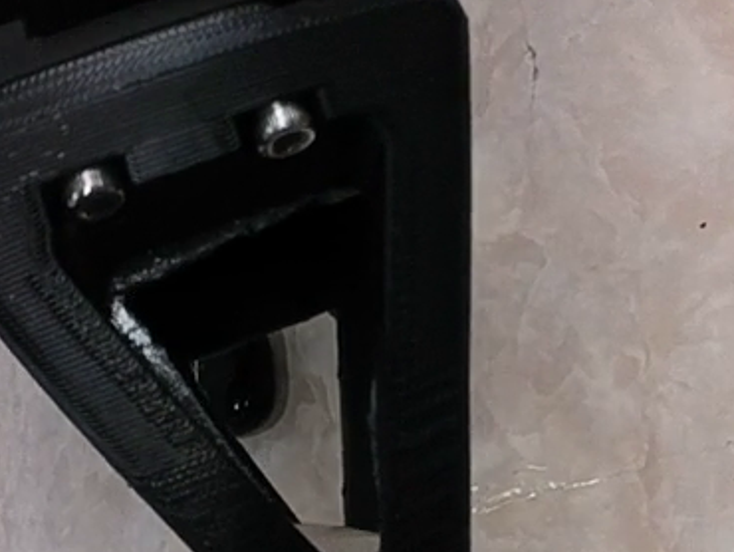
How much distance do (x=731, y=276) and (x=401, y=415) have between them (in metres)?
0.187

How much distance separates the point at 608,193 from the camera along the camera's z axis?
0.834ft

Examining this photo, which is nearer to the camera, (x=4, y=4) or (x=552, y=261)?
(x=4, y=4)

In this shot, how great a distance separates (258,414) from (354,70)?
24.2 cm

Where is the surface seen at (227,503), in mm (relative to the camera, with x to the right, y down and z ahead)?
(-15, 24, 71)

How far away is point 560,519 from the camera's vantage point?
0.725ft

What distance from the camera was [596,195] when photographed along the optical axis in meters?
0.257

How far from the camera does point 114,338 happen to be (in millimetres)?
68

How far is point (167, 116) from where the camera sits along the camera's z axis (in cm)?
6.6

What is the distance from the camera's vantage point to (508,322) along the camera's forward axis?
25.7cm

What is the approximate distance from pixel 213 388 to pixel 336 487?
0.224 feet

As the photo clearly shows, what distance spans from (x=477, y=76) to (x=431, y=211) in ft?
0.826

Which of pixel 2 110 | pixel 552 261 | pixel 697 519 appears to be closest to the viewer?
pixel 2 110

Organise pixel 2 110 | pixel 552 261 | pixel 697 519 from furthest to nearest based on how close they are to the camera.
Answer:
pixel 552 261, pixel 697 519, pixel 2 110

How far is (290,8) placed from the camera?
0.225ft

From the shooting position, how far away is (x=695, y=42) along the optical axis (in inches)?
10.03

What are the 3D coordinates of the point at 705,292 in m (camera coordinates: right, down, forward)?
(0.116, 0.005, 0.221)

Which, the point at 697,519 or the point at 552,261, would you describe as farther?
the point at 552,261

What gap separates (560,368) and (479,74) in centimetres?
14.2

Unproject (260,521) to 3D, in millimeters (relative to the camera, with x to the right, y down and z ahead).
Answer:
(-11, 26, 72)

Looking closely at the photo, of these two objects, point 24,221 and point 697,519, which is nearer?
point 24,221

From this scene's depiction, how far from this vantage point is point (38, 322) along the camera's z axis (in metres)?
0.066
